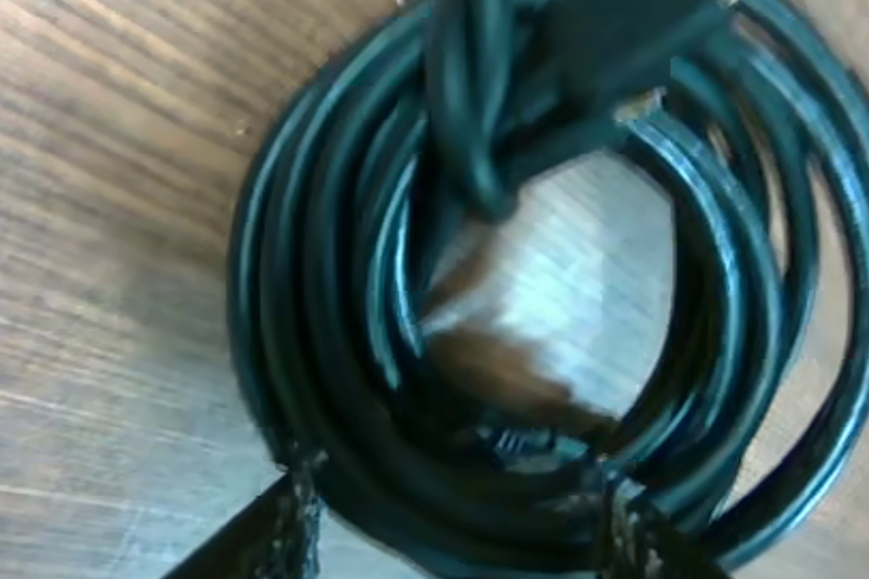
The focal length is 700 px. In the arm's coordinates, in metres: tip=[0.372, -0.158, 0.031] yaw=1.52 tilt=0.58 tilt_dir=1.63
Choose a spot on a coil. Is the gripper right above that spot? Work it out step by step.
Coil: at (319, 310)
Going straight down, the gripper lands at: (382, 427)
Error right in the picture ≈ -0.007 m
Error up in the picture ≈ 0.021 m
Picture right, in the arm's axes = (cos(yaw), sin(yaw)) = (cos(1.52), sin(1.52)) = (0.051, 0.999)
Picture up, in the arm's axes = (-sin(yaw), cos(yaw)) = (-0.999, 0.051)
Move = error right × picture right + error up × picture up = -0.007 × (0.051, 0.999) + 0.021 × (-0.999, 0.051) = (-0.021, -0.006) m
Target = tip + move = (0.372, -0.158) + (-0.021, -0.006) = (0.351, -0.164) m
Length of the move = √((-0.021)² + (-0.006)²) = 0.022 m
Lined up (within 0.02 m)? 0.022 ≥ 0.02, so no
